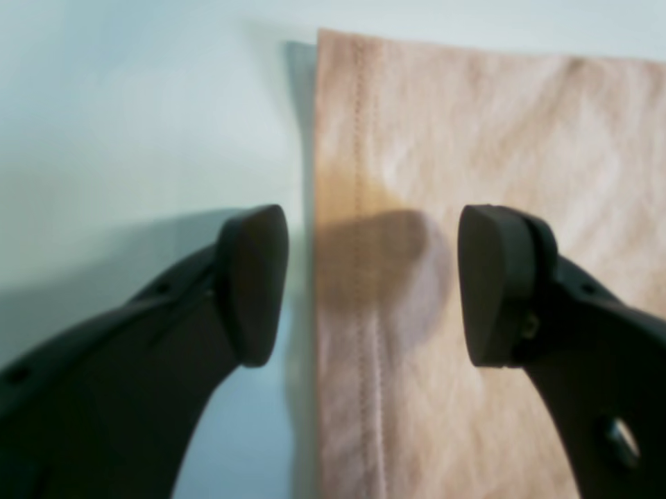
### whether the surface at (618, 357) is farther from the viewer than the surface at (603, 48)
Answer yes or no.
no

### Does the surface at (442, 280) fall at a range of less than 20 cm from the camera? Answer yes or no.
yes

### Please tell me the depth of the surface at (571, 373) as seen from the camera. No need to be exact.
approximately 7 cm

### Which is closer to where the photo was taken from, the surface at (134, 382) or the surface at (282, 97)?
the surface at (134, 382)

